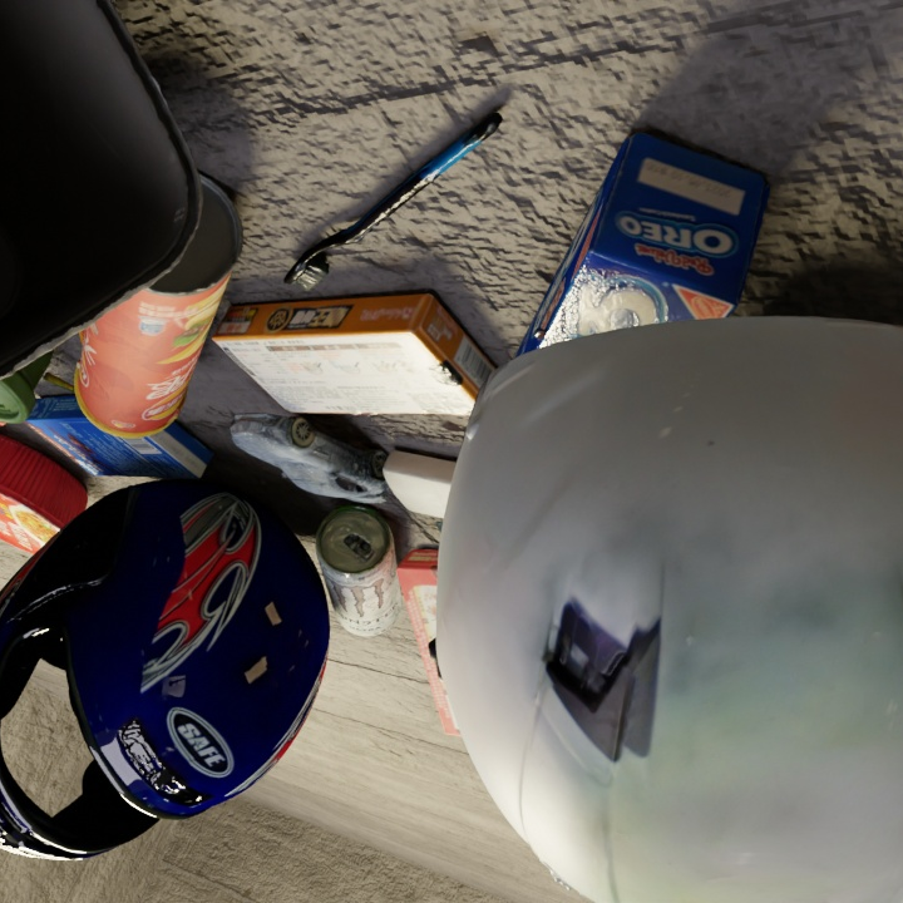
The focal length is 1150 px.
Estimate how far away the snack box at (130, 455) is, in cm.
91.2
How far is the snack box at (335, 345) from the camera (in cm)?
62.5
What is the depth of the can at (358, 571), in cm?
89.4
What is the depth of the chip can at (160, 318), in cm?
63.8
